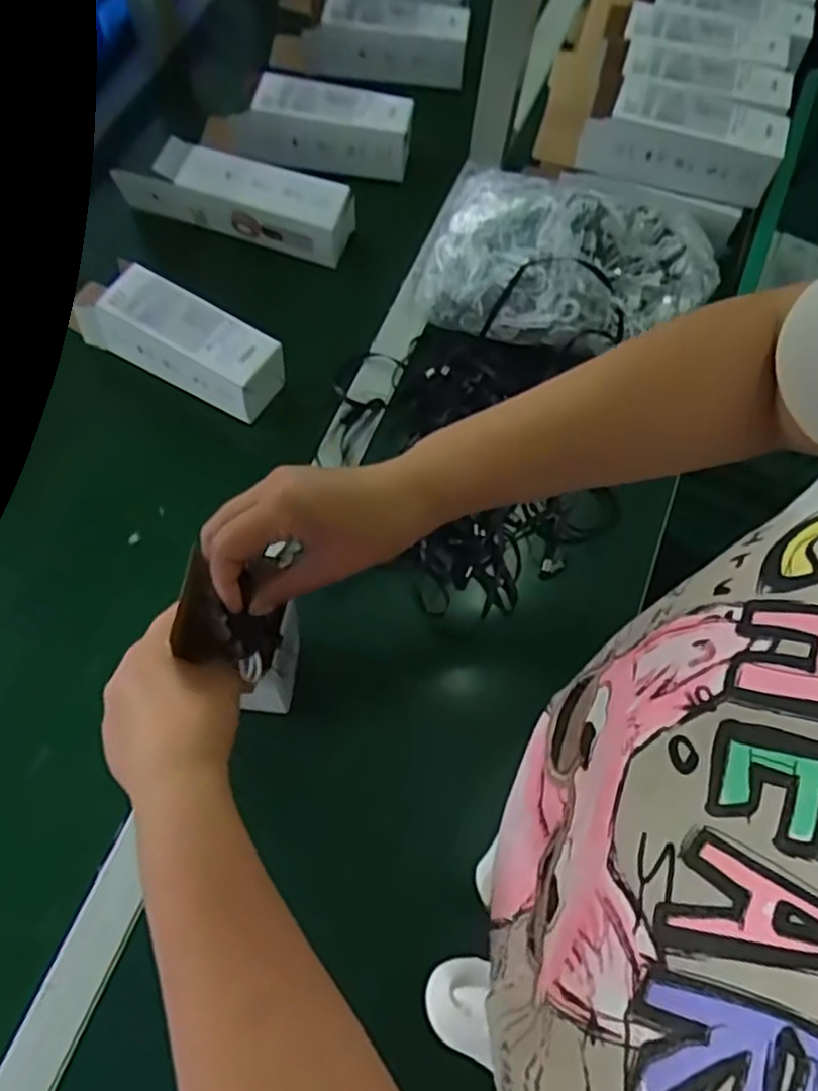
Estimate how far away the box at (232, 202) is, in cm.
77.5
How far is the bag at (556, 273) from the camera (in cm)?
73.0
